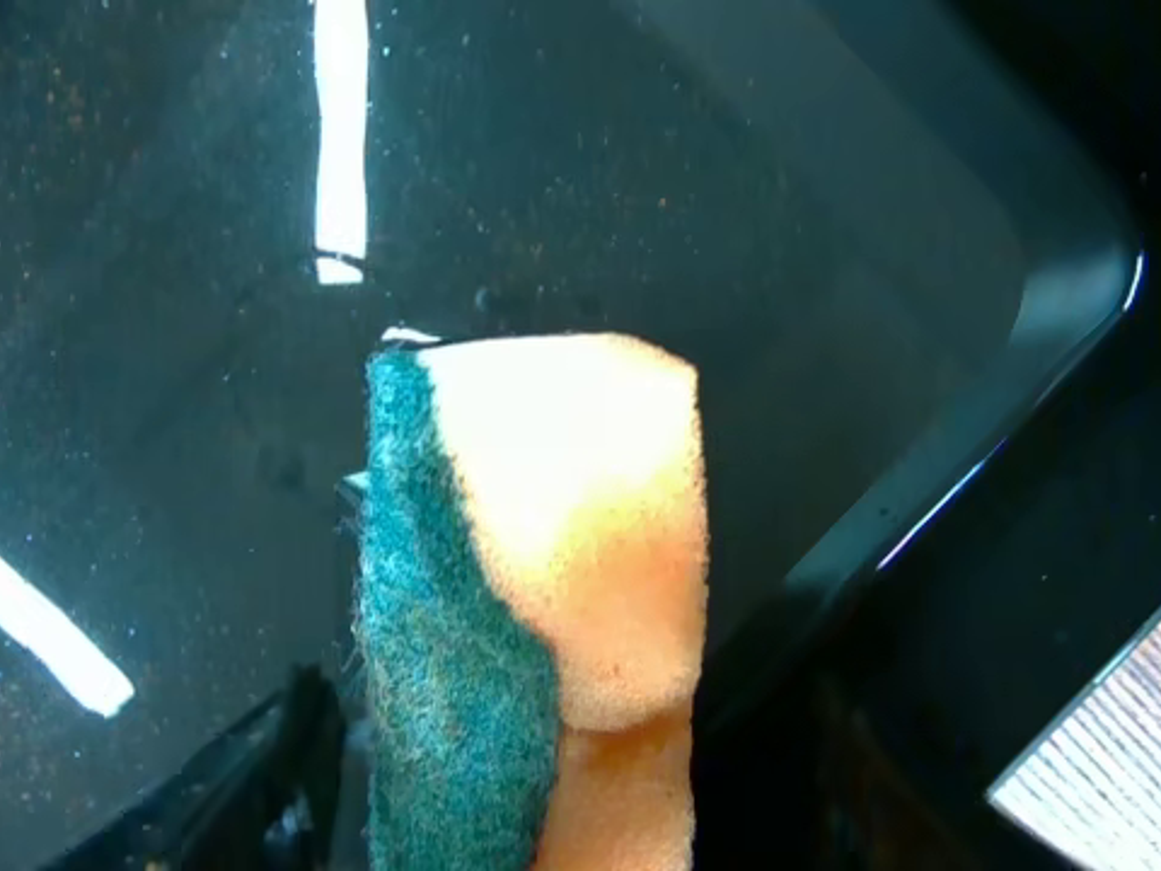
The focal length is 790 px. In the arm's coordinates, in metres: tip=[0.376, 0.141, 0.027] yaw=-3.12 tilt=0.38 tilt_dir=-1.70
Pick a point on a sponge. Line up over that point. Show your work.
Sponge: at (569, 533)
Going straight down, the gripper lands at: (562, 716)
Offset right in the picture ≈ 0.001 m
Offset up in the picture ≈ 0.025 m
Picture right, in the arm's axes = (cos(yaw), sin(yaw)) = (cos(-3.12), sin(-3.12)) = (-1.000, -0.022)
Picture up, in the arm's axes = (-sin(yaw), cos(yaw)) = (0.022, -1.000)
Move = offset right * picture right + offset up * picture up = 0.001 * (-1.000, -0.022) + 0.025 * (0.022, -1.000) = (0.000, -0.025) m
Goal = tip + move = (0.376, 0.141) + (0.000, -0.025) = (0.376, 0.116) m
Length of the move = sqrt(0.000^2 + (-0.025)^2) = 0.025 m
Lined up to begin with (within 0.02 m)? 0.025 >= 0.02, so no
